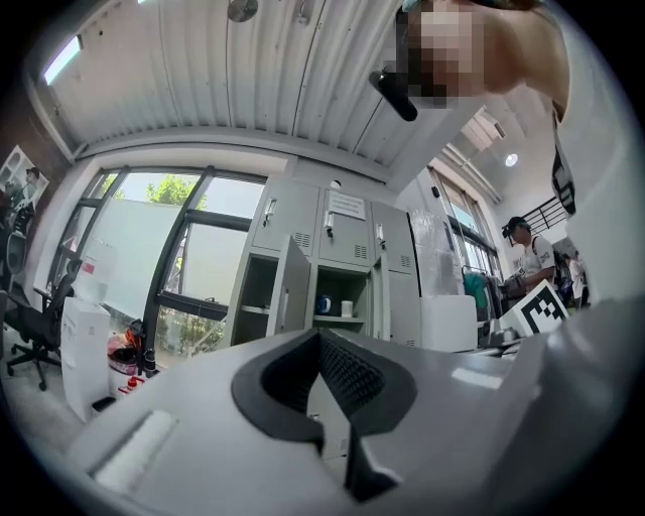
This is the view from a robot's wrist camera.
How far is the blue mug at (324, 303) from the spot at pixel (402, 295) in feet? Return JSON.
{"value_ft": 1.3}

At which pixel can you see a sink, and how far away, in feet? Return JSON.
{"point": null, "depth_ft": null}

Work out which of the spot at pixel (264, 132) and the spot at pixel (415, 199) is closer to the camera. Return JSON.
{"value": "spot at pixel (264, 132)"}

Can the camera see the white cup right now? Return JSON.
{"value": true}

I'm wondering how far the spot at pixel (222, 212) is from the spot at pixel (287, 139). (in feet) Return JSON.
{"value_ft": 3.5}

